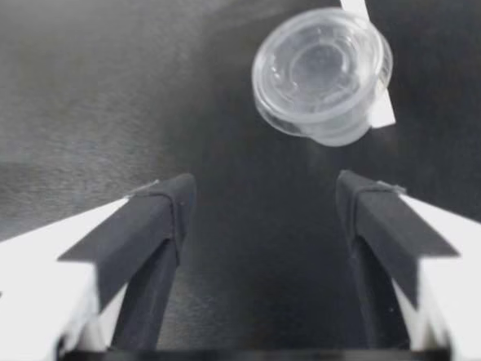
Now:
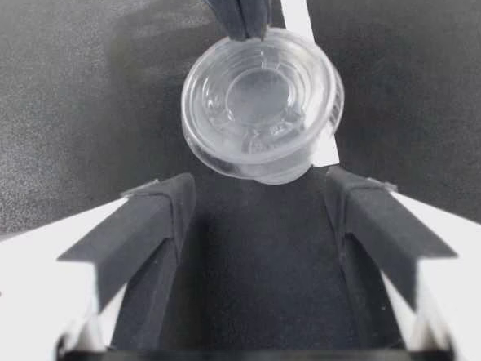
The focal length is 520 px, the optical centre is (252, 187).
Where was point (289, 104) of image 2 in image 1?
[343, 71]
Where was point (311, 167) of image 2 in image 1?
[370, 128]
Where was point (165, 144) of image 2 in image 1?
[240, 119]
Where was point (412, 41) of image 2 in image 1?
[460, 10]
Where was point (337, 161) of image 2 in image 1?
[393, 122]
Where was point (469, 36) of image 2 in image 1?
out of view
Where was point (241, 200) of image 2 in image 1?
[308, 162]
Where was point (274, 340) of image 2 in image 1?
[341, 278]
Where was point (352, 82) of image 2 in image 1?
[404, 52]
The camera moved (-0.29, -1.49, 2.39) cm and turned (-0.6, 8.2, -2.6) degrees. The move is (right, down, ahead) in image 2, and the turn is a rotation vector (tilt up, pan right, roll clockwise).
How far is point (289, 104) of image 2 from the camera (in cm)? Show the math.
Same point in image 1: (343, 71)
Lens distortion: small
With the camera's turn undone = (343, 71) rotated by (0.6, -8.2, 2.6) degrees = (273, 70)
Disparity in y = 70 − 104 = -34 px
Pixels from centre = 70 − 187 = -117 px
Depth = (focal length × move down − pixels from centre × move ahead) ÷ disparity = (520 × (-1.49) − (-117) × 2.39) ÷ (-34) = (-774.8 − (-279.63)) ÷ (-34) = -495.17 ÷ (-34) = 14.6 cm
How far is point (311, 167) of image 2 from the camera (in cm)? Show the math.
Same point in image 1: (370, 128)
Lens distortion: small
With the camera's turn undone = (370, 128) rotated by (0.6, -8.2, 2.6) degrees = (296, 127)
Disparity in y = 127 − 167 = -40 px
Pixels from centre = 127 − 187 = -60 px
Depth = (focal length × move down − pixels from centre × move ahead) ÷ disparity = (520 × (-1.49) − (-60) × 2.39) ÷ (-40) = (-774.8 − (-143.4)) ÷ (-40) = -631.4 ÷ (-40) = 15.8 cm
